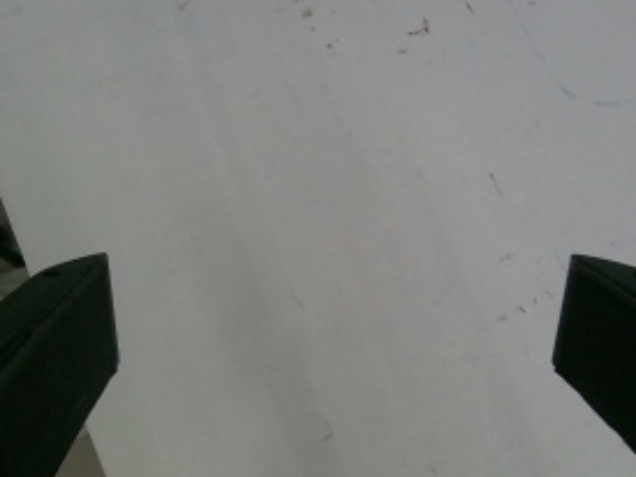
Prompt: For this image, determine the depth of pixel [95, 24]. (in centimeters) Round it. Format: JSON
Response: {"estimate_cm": 26}

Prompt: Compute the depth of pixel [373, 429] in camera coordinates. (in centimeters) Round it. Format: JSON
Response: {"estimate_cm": 24}

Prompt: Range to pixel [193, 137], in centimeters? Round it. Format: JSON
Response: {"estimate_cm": 26}

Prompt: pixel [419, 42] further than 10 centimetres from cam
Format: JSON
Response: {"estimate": true}

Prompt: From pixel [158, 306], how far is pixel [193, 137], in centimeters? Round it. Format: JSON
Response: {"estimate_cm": 9}

